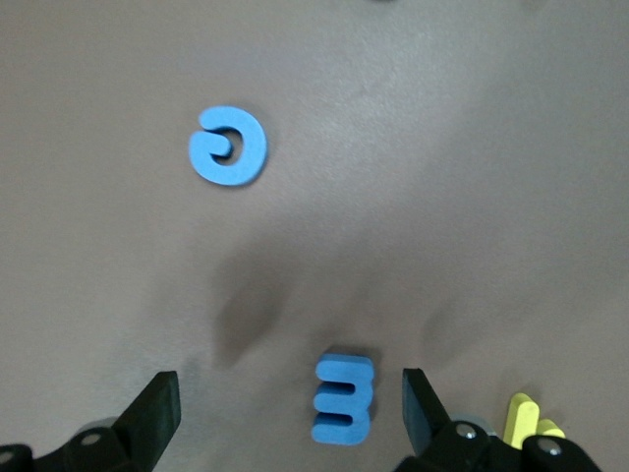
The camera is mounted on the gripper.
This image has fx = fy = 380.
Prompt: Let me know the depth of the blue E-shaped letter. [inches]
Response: 6

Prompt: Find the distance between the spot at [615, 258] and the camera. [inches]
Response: 6

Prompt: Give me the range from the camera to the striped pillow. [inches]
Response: not in the image

